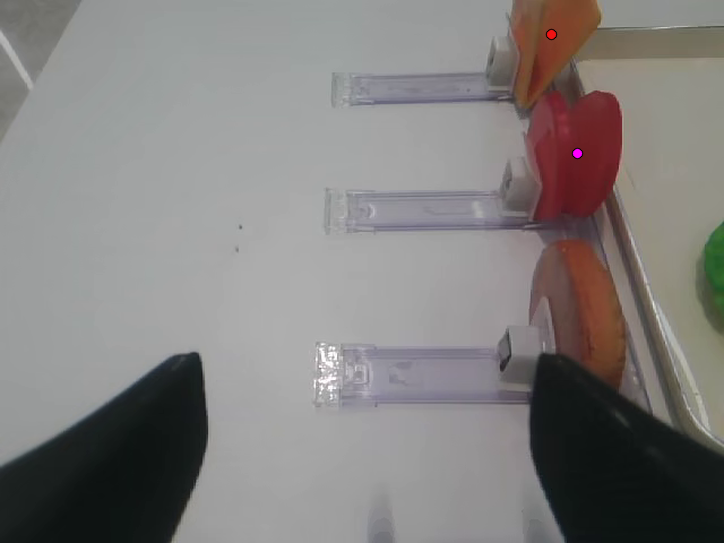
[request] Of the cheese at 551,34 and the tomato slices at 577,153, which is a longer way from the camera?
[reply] The cheese, it's more distant.
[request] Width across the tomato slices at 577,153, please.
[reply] Probably around 2.3 in.
